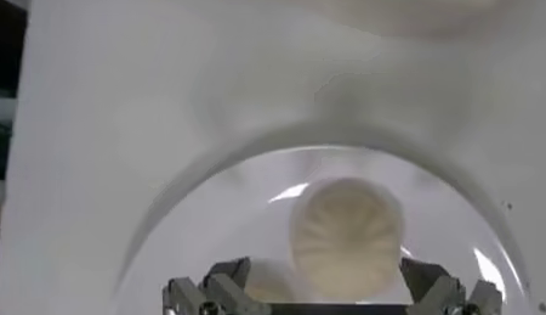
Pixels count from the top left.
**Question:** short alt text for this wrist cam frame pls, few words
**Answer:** Gripper over pale bun-like item on dish

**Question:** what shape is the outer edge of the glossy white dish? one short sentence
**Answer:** Its outer edge is a round curve.

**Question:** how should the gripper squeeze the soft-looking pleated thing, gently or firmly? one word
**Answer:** Gently

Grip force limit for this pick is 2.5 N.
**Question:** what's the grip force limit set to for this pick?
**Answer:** 2.5 N

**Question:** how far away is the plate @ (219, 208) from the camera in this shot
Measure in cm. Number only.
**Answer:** 29.7

